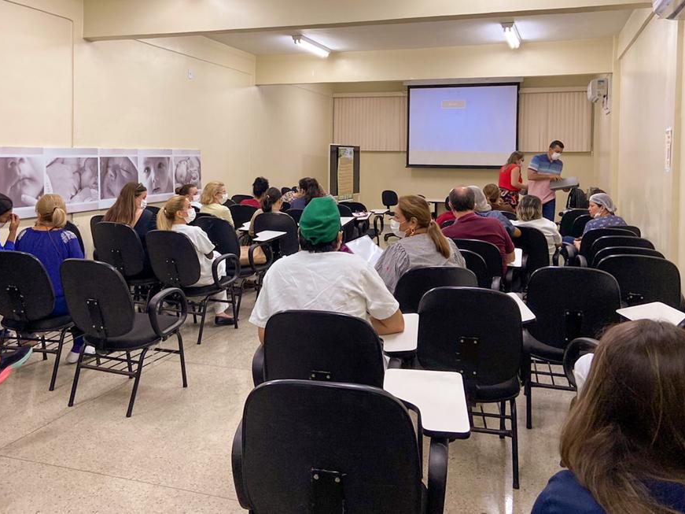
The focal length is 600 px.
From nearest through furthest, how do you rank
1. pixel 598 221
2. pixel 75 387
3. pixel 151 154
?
pixel 75 387, pixel 598 221, pixel 151 154

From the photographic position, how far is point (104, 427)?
3214 millimetres

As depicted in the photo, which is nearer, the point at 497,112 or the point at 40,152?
the point at 40,152

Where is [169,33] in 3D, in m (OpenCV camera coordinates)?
(-1.77, -2.29, 6.22)

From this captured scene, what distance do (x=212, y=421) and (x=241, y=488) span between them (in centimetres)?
162

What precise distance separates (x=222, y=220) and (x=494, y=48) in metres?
6.01

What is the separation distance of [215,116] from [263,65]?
1736mm

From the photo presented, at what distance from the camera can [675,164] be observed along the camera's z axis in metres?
4.96

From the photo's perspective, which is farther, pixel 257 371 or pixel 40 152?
pixel 40 152

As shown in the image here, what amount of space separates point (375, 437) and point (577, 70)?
8993 mm

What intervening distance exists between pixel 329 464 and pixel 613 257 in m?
2.47

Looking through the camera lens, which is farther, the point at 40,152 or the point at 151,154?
the point at 151,154

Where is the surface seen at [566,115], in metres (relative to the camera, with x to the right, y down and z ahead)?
(4.43, -2.80, 11.91)

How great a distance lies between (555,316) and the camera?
300 cm

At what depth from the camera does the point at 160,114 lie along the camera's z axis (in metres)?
7.73

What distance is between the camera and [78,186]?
250 inches

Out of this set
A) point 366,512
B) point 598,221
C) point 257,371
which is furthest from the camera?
point 598,221

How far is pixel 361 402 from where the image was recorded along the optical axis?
1.37 m

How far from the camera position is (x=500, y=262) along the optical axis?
4.25m

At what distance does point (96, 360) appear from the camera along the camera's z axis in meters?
4.14

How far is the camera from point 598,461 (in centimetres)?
98

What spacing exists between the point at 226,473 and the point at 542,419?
1.71m

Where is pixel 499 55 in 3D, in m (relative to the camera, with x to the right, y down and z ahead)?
(2.42, -3.09, 9.27)
